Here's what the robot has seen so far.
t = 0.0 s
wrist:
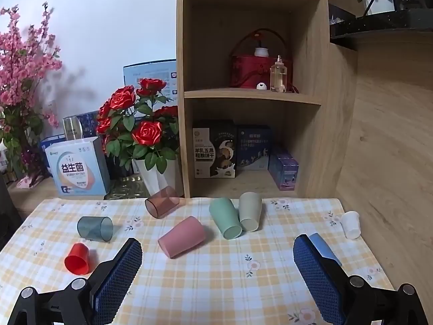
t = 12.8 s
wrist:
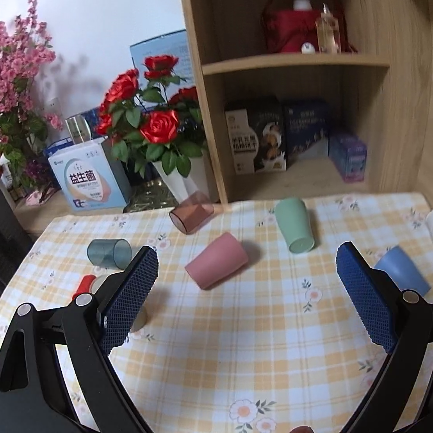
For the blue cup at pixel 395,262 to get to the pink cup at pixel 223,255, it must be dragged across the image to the left.
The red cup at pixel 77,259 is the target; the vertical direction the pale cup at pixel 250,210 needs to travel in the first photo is down.
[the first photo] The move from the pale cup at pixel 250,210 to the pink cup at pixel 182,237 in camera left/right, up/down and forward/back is 0.172 m left, 0.054 m down and 0.086 m back.
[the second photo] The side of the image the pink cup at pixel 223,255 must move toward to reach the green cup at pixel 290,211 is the right.
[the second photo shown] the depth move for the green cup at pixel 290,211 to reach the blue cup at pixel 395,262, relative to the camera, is closer
